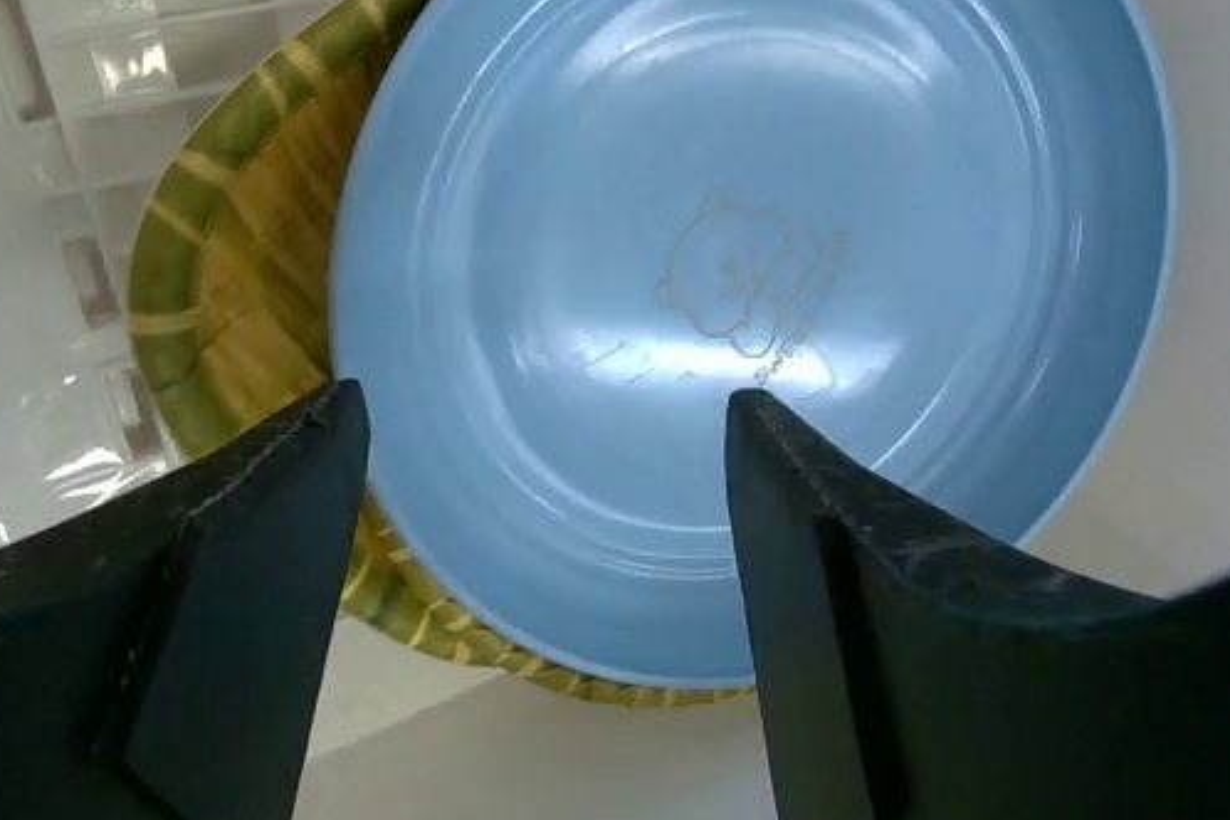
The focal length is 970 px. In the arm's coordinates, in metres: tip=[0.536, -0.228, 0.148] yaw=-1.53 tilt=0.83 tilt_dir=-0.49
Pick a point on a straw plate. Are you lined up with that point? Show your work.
Straw plate: at (230, 277)
Spot straight below the gripper: (440, 346)
Error right in the image ≈ -0.034 m
Error up in the image ≈ 0.013 m
Image right, in the arm's axes = (cos(yaw), sin(yaw)) = (cos(-1.53), sin(-1.53)) = (0.041, -0.999)
Image up, in the arm's axes = (-sin(yaw), cos(yaw)) = (0.999, 0.041)
Move = error right × image right + error up × image up = -0.034 × (0.041, -0.999) + 0.013 × (0.999, 0.041) = (0.012, 0.034) m
New position = tip + move = (0.536, -0.228) + (0.012, 0.034) = (0.548, -0.194) m
Distance to move = √(0.012² + 0.034²) = 0.036 m
Lined up (within 0.02 m)? 0.036 ≥ 0.02, so no
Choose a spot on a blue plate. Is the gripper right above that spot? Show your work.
Blue plate: at (757, 228)
Spot straight below the gripper: (440, 346)
Error right in the image ≈ 0.074 m
Error up in the image ≈ 0.019 m
Image right, in the arm's axes = (cos(yaw), sin(yaw)) = (cos(-1.53), sin(-1.53)) = (0.041, -0.999)
Image up, in the arm's axes = (-sin(yaw), cos(yaw)) = (0.999, 0.041)
Move = error right × image right + error up × image up = 0.074 × (0.041, -0.999) + 0.019 × (0.999, 0.041) = (0.022, -0.073) m
New position = tip + move = (0.536, -0.228) + (0.022, -0.073) = (0.558, -0.301) m
Distance to move = √(0.022² + (-0.073)²) = 0.076 m
Lined up (within 0.02 m)? 0.076 ≥ 0.02, so no
